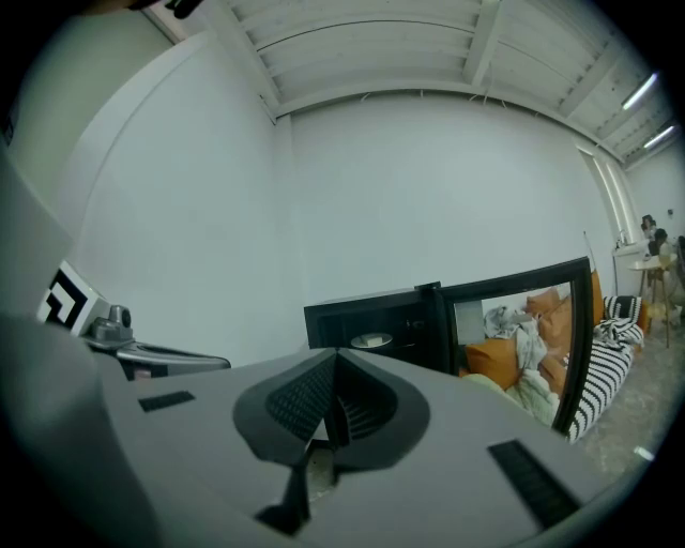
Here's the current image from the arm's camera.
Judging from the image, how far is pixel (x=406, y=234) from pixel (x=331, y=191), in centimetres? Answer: ~56.0cm
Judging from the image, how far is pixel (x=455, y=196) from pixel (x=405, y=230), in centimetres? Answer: ~43.3cm
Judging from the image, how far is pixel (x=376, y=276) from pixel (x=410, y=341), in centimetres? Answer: ~47.3cm
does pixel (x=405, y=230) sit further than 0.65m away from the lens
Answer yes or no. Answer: yes
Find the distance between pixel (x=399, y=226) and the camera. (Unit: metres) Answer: Pixel (x=399, y=226) sits about 0.910m away.
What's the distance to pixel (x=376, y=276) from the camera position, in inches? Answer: That's 35.9in.
